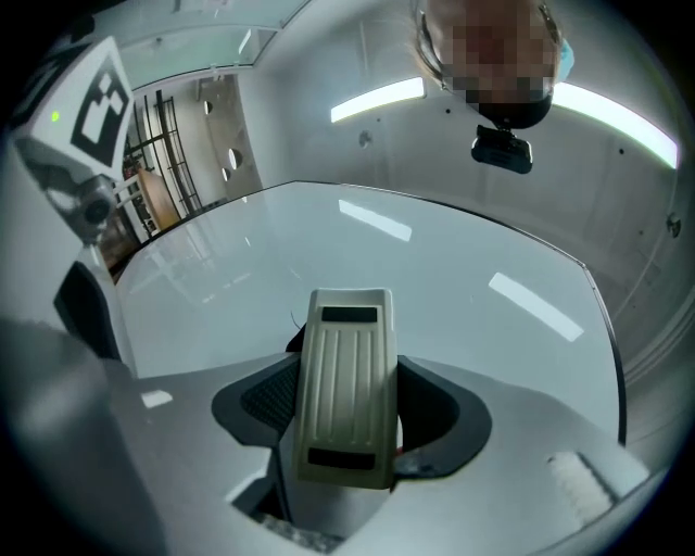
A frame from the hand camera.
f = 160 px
1. So how far is the surface at (379,293) from the surface at (358,128)?
They're about 207.5 centimetres apart.
2. The surface at (330,414) is how far from the camera?
Its depth is about 6.7 centimetres.
3. Which is more close to camera, the surface at (325,403) or the surface at (379,293)?
It looks like the surface at (325,403) is nearer.
4. From the surface at (330,414), how far is the surface at (407,374)?
4.4 centimetres
5. The surface at (373,327) is how far from the camera?
Maybe 8.9 centimetres.
6. what's the real distance the surface at (373,327) to the surface at (371,159)
Straight line: 199.8 centimetres.
